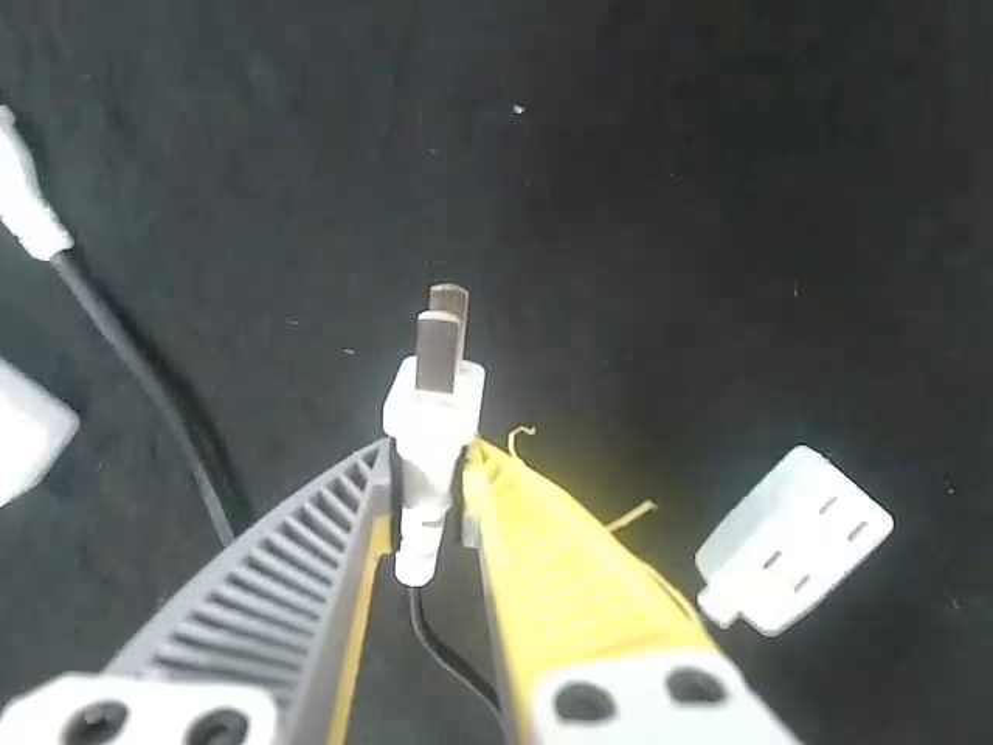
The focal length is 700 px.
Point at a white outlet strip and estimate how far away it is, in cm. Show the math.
Location: (795, 540)
Edges: (713, 620), (851, 481)
Span in the image = √((851 − 713)² + (620 − 481)²) = 196 px
Actual span ≈ 5.6 cm
Distance from the camera = focal length × actual span / span in the image = 700 × 5.6 / 196 = 20.0 cm
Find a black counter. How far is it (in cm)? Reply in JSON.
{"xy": [745, 187], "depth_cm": 19.9}
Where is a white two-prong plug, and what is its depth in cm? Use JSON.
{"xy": [430, 407], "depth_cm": 12.3}
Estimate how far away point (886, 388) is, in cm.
20.6
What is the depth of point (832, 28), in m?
0.192
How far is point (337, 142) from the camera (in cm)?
19.9
